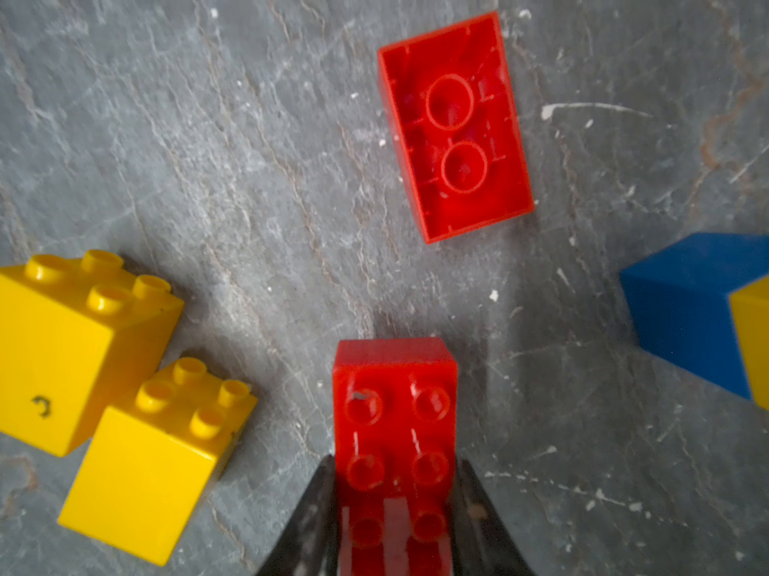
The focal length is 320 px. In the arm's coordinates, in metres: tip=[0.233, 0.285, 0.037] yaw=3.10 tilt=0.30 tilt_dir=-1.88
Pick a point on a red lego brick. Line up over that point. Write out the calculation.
Red lego brick: at (395, 399)
Going straight down, the gripper lands at: (402, 472)
Error right in the picture ≈ -0.003 m
Error up in the picture ≈ 0.028 m
Picture right, in the arm's axes = (cos(yaw), sin(yaw)) = (cos(3.10), sin(3.10)) = (-0.999, 0.042)
Picture up, in the arm's axes = (-sin(yaw), cos(yaw)) = (-0.042, -0.999)
Move = error right × picture right + error up × picture up = -0.003 × (-0.999, 0.042) + 0.028 × (-0.042, -0.999) = (0.002, -0.028) m
New position = tip + move = (0.233, 0.285) + (0.002, -0.028) = (0.235, 0.257) m
Distance to move = √(0.002² + (-0.028)²) = 0.028 m
Lined up before moving (within 0.02 m)? 0.028 ≥ 0.02, so no
